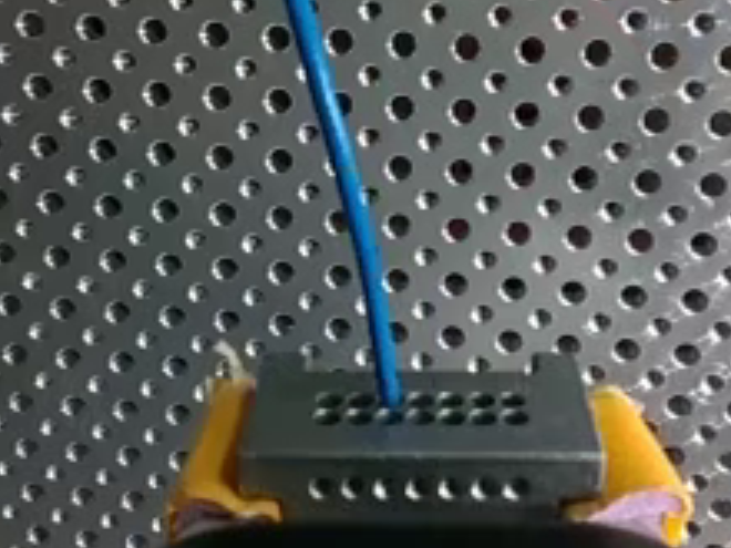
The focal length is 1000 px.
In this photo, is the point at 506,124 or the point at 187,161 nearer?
the point at 506,124

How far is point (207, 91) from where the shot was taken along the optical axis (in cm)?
32.7

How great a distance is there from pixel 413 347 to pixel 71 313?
0.125 meters

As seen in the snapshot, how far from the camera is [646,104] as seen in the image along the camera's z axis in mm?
308

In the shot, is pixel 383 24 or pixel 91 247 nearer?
pixel 383 24

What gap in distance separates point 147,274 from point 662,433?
19.0 centimetres

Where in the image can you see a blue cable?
(337, 131)

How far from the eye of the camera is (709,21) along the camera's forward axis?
0.299 meters

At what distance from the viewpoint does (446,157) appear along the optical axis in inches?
12.75

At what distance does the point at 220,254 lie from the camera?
349 mm

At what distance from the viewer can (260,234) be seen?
1.128 feet

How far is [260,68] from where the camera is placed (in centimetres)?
32.2

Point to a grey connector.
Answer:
(420, 423)

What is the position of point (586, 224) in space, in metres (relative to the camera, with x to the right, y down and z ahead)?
(0.073, -0.016, 0.325)

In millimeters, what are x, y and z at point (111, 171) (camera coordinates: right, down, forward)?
(-86, -35, 343)

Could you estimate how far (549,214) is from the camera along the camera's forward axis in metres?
0.327

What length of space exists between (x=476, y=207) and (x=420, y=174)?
0.022 metres

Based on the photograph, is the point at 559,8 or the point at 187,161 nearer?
the point at 559,8

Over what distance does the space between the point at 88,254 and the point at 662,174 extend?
0.198m
